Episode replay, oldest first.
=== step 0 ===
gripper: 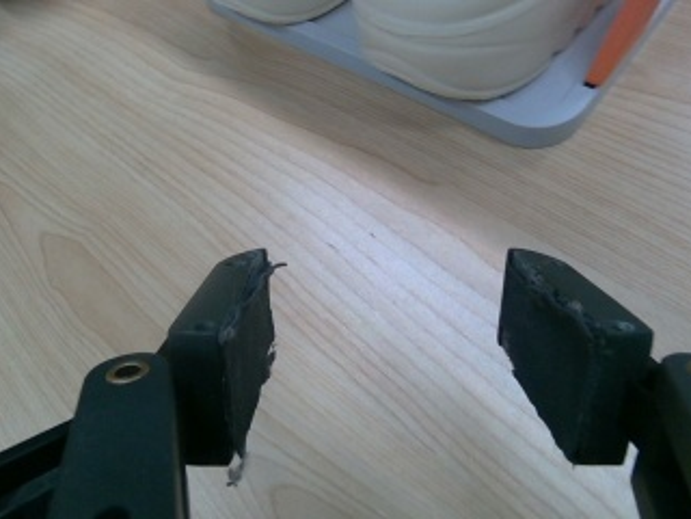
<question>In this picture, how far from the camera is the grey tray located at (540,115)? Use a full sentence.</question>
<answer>Seen from the camera, the grey tray located at (540,115) lies at a depth of 187 mm.</answer>
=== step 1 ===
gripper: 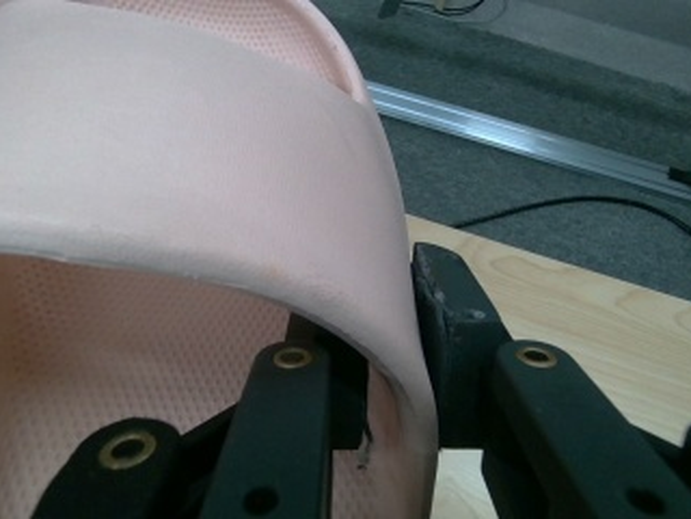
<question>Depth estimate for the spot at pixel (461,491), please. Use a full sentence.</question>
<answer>The picture puts the spot at pixel (461,491) at a depth of 287 mm.</answer>
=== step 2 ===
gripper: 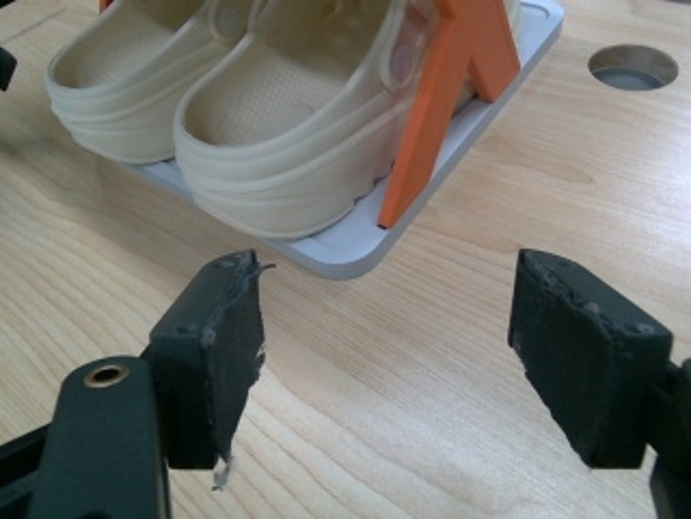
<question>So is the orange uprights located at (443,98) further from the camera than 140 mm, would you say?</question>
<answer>yes</answer>
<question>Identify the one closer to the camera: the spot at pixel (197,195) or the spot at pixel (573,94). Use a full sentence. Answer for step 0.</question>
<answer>Between the spot at pixel (197,195) and the spot at pixel (573,94), the one more in the foreground is the spot at pixel (573,94).</answer>
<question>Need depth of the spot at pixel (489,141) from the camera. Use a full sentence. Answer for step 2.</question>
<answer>From the lens, the spot at pixel (489,141) is about 264 mm away.</answer>
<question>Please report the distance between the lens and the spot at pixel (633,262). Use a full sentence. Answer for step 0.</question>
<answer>The camera is separated from the spot at pixel (633,262) by 166 mm.</answer>
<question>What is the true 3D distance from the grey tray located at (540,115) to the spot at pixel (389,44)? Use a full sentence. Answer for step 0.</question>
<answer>The real-world distance between the grey tray located at (540,115) and the spot at pixel (389,44) is approximately 66 mm.</answer>
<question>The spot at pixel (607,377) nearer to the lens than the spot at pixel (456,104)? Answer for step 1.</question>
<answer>yes</answer>
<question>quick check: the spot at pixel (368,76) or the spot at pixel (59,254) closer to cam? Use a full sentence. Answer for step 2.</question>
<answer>Of the spot at pixel (59,254) and the spot at pixel (368,76), the one nearer the lens is the spot at pixel (368,76).</answer>
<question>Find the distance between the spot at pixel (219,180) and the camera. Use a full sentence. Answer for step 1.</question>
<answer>The camera is separated from the spot at pixel (219,180) by 67 mm.</answer>
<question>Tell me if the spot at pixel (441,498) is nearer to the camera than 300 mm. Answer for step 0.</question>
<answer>yes</answer>
